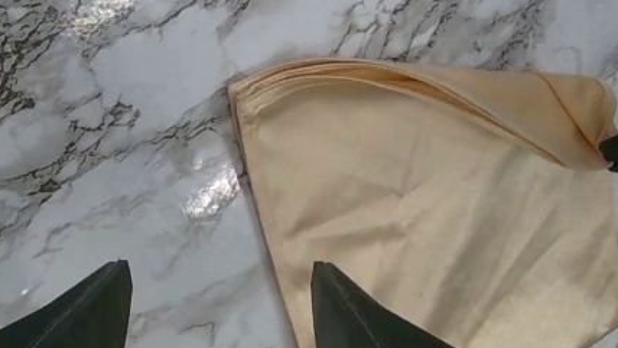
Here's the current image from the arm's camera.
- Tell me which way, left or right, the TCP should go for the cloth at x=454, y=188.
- Right.
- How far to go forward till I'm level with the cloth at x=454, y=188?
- About 12.8 cm.
